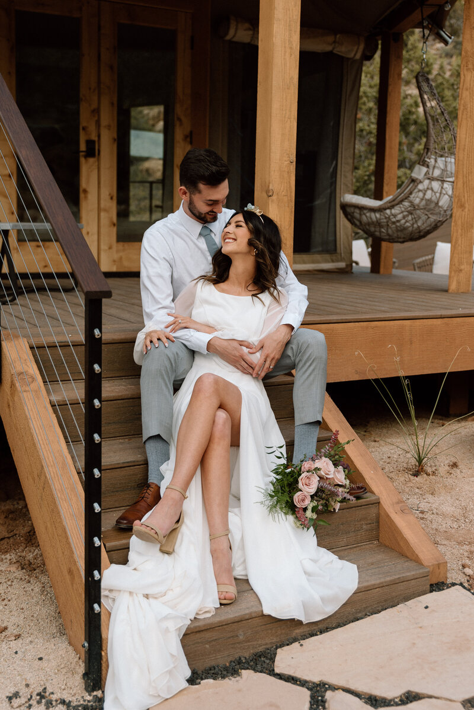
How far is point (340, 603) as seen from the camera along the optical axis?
86.3 inches

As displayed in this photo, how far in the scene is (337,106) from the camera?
237 inches

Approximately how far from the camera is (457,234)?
4512 mm

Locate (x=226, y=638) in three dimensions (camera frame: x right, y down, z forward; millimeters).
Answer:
(-30, 834, 2031)

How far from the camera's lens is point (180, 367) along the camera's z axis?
2.54 m

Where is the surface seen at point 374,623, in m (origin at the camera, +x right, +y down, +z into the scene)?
(0.44, 0.86, 2.21)

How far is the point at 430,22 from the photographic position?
5406mm

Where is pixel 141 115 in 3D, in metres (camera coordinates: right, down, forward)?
(-0.75, -1.87, 5.41)

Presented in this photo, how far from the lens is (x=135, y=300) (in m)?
4.12

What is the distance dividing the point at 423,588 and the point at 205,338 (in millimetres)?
1165

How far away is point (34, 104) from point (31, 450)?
138 inches

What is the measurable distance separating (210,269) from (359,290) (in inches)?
86.2

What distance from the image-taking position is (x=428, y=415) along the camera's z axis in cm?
456

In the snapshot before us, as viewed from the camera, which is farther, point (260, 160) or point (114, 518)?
point (260, 160)

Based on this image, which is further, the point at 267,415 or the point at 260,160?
the point at 260,160

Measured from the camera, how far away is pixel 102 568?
6.62ft

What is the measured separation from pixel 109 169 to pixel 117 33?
993 mm

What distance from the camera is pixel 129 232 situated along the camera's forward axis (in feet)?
18.1

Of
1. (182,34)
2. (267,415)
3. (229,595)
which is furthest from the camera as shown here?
(182,34)

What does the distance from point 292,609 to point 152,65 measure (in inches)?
176

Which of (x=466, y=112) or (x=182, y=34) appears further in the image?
(x=182, y=34)

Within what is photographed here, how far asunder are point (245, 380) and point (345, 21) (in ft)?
14.5

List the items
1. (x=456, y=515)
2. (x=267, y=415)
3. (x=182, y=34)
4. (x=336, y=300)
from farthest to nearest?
(x=182, y=34) > (x=336, y=300) > (x=456, y=515) > (x=267, y=415)
